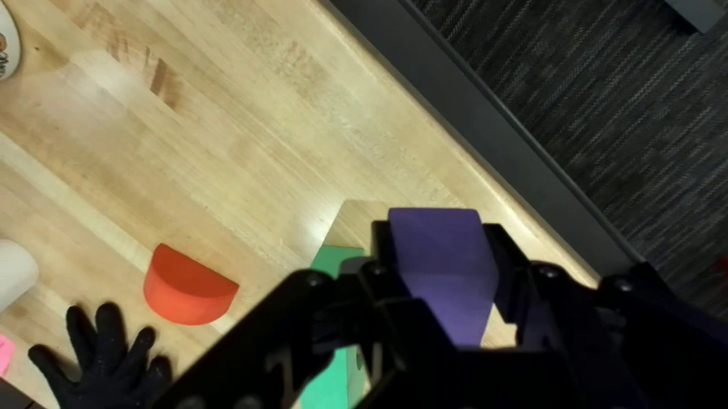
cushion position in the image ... Not in view
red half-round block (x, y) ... (190,289)
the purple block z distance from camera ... 147 millimeters
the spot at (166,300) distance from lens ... 347 millimeters
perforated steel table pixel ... Not in this picture
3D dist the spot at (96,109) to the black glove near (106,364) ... 266 millimeters
